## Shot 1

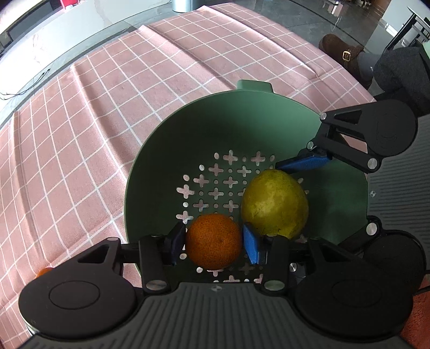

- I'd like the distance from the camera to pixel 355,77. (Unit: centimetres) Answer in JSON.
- {"answer_cm": 47.8}
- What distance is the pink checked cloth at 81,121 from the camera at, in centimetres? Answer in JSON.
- {"answer_cm": 23.7}
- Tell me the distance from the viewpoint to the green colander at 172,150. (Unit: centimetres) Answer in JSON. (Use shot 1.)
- {"answer_cm": 16.8}
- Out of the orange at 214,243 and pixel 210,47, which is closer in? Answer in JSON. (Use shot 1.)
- {"answer": "orange at 214,243"}
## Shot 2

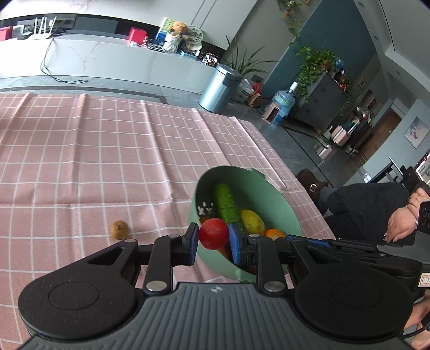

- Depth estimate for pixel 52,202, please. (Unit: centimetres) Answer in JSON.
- {"answer_cm": 21.7}
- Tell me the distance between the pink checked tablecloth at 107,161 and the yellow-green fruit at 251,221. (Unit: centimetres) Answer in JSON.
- {"answer_cm": 26.7}
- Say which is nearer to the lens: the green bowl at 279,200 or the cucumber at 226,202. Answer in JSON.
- {"answer": "cucumber"}
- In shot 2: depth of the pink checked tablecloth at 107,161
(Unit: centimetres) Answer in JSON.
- {"answer_cm": 32.0}
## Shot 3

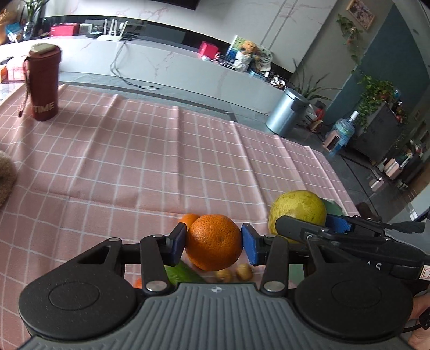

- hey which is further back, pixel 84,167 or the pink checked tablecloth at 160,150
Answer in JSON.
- {"answer": "pink checked tablecloth at 160,150"}
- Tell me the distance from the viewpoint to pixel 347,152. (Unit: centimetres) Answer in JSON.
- {"answer_cm": 246.2}
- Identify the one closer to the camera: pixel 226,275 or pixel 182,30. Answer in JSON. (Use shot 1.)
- {"answer": "pixel 226,275"}
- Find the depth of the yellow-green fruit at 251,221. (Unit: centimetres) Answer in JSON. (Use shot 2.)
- {"answer_cm": 30.2}
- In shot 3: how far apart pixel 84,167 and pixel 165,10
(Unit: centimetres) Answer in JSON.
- {"answer_cm": 166.5}
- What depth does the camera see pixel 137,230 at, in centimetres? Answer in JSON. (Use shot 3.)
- {"answer_cm": 26.3}
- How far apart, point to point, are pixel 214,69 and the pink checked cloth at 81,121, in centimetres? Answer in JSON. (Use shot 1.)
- {"answer_cm": 21.7}
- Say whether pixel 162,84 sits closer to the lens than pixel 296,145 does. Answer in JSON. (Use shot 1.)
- {"answer": false}
